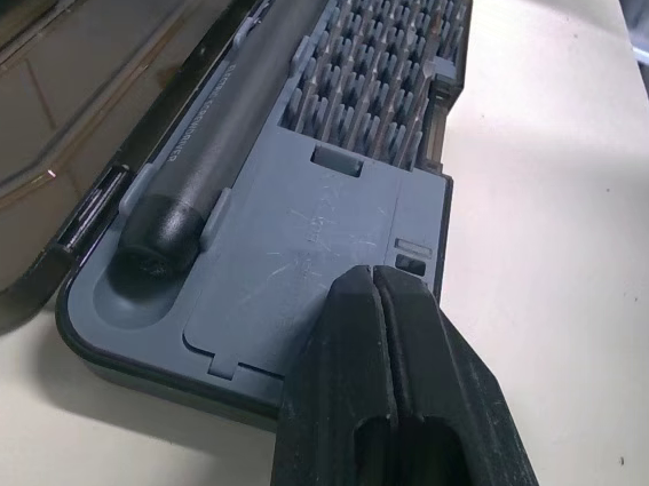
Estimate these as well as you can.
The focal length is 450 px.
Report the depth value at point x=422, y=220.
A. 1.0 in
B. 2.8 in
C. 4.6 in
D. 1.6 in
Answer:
C
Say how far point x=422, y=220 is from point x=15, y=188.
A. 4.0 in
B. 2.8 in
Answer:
A
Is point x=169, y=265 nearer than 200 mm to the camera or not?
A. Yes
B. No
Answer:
A
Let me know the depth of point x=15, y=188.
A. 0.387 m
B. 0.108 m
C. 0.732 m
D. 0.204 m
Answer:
B
